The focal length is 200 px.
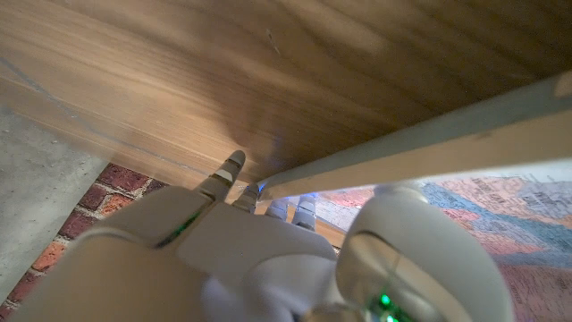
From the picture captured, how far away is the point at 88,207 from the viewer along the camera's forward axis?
20.74 inches

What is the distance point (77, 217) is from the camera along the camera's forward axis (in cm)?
51.4

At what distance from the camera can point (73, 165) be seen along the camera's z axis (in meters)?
0.539

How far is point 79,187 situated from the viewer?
55.4 cm

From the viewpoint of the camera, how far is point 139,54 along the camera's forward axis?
11.0 centimetres
